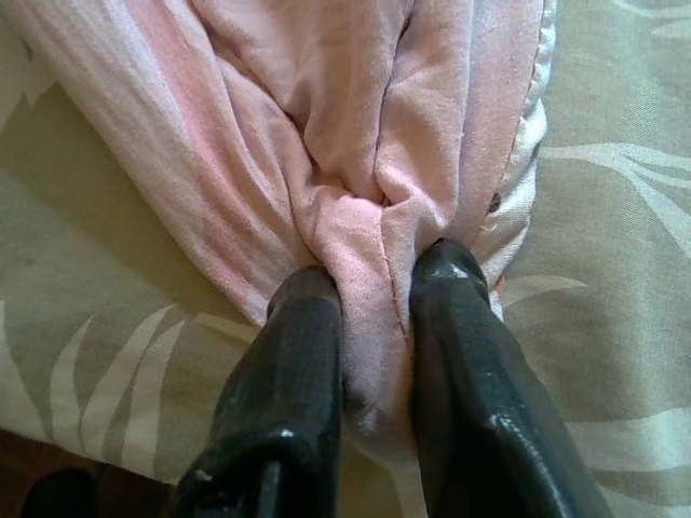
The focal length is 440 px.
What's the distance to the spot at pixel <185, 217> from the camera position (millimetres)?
104 mm
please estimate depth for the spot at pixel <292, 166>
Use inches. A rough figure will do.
4 in
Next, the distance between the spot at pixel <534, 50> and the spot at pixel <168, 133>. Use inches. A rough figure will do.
4 in
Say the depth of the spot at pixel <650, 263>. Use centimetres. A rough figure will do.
10 cm
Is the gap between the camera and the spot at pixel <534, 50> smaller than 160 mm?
Yes
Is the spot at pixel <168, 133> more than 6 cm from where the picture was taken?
Yes
